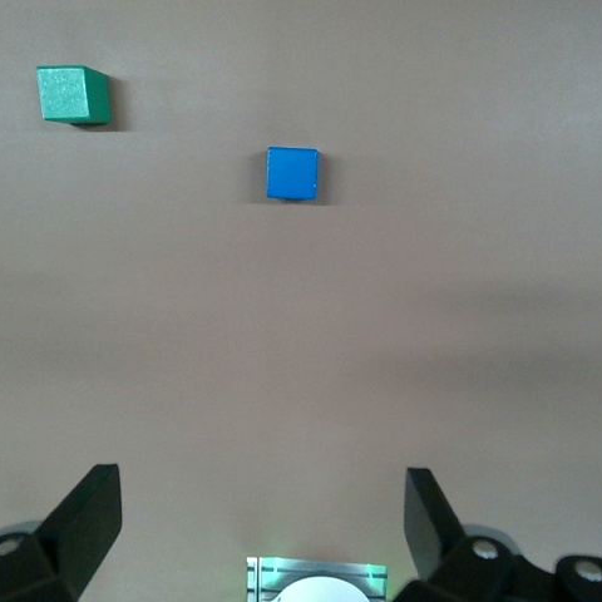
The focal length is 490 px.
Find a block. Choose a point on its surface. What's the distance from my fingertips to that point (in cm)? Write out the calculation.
Where the fingertips would meet: pixel (268, 479), depth ≈ 16.4 cm
Block: pixel (73, 90), depth ≈ 47.3 cm
Ahead = object depth - fingertip depth = 47.3 - 16.4 = 30.9 cm
Right of the fingertips ≈ -21.2 cm
Down from the fingertips ≈ -26.8 cm
Straight-line distance = √(ahead² + right² + down²) = √(30.9² + (-21.2)² + (-26.8)²) = 46.1 cm
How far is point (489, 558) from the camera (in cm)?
10.1
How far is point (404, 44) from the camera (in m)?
0.49
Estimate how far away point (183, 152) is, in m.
0.53
